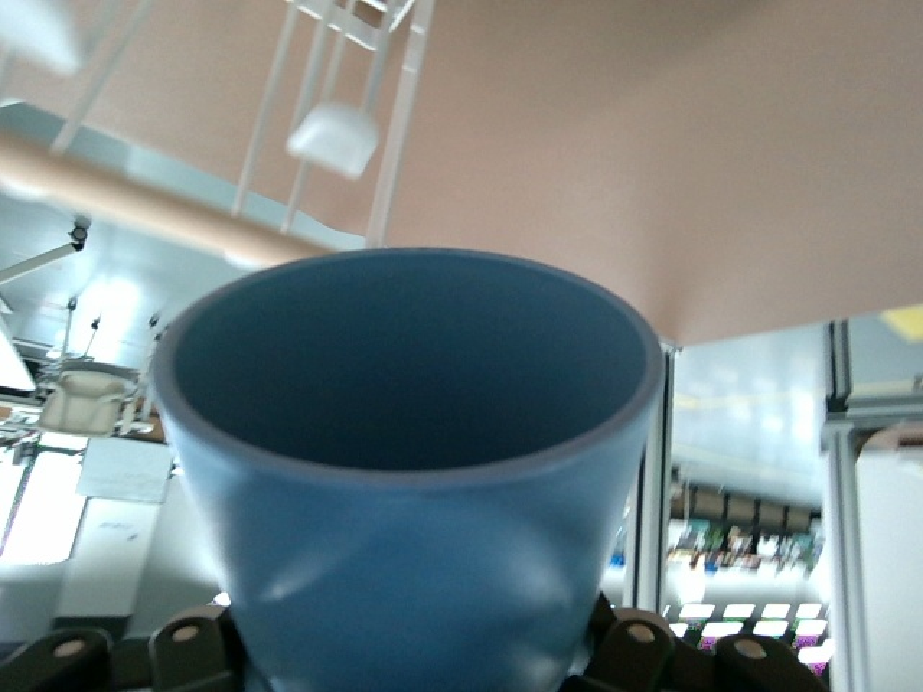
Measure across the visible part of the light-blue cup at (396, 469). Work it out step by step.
Physical size: about 6.6 cm
Edge pixels: (183, 469), (635, 469)
Size in the image = 635 - 183 = 452 px
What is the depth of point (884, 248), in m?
0.448
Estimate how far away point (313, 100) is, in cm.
33.8
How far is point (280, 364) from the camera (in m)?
0.117
